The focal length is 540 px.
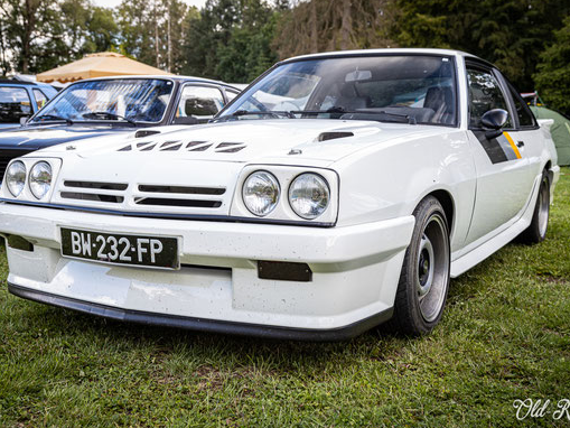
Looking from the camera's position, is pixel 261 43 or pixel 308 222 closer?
pixel 308 222

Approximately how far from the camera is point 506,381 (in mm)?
2126

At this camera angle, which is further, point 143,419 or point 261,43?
point 261,43

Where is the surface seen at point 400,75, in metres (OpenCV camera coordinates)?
(0.68, -0.81, 3.16)

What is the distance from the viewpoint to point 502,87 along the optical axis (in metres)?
4.12

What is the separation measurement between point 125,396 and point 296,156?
1.08 metres

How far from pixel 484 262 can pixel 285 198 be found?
8.73 feet

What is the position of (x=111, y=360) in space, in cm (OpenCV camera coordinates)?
(-72, 61, 225)

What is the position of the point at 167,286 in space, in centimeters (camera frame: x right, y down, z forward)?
(-46, 28, 213)

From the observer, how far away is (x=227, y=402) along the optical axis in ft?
6.32

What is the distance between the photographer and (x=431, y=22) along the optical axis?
2813 centimetres

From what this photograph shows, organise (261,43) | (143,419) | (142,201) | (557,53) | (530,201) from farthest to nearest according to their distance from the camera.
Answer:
(261,43), (557,53), (530,201), (142,201), (143,419)

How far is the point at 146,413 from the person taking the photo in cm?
185

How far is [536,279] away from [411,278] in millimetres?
1761

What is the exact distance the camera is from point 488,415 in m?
1.86

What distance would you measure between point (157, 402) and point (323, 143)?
3.85 ft

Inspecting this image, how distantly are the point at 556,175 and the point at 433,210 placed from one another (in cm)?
328

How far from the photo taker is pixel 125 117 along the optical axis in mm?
4831

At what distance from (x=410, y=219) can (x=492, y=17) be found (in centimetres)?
3090

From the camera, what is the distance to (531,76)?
1129 inches

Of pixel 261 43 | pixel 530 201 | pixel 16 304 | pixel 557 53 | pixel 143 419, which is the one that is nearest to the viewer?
pixel 143 419

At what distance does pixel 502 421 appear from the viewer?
1.83 metres

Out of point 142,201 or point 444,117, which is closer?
point 142,201
